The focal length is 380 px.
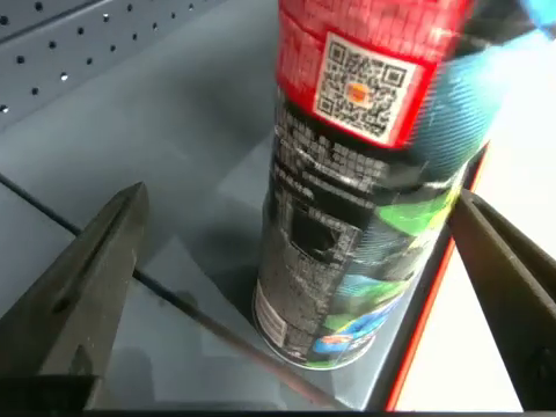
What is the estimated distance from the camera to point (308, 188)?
4.17 inches

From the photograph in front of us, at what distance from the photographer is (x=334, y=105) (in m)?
0.09

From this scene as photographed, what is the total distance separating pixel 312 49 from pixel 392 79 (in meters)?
0.02

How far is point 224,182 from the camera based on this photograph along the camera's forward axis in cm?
25.9

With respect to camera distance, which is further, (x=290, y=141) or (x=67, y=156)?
(x=67, y=156)

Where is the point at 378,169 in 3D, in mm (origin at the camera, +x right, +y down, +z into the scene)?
(24, -9, 92)

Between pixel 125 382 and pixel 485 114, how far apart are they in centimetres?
17.8

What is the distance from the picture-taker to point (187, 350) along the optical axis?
188 millimetres

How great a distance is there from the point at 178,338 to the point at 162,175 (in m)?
0.11

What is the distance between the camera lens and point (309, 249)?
12.1cm

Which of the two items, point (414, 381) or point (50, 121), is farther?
point (50, 121)

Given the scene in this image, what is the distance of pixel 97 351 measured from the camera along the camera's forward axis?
85 mm

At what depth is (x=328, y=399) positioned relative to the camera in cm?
18.0

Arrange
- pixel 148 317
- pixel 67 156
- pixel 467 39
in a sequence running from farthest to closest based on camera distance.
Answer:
pixel 67 156
pixel 148 317
pixel 467 39

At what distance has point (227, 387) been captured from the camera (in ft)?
0.59

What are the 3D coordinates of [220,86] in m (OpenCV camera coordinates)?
(-0.050, -0.104, 0.329)

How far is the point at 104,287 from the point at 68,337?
1.7 cm

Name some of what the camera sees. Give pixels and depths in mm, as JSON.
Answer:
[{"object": "can", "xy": [364, 220], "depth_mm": 105}]
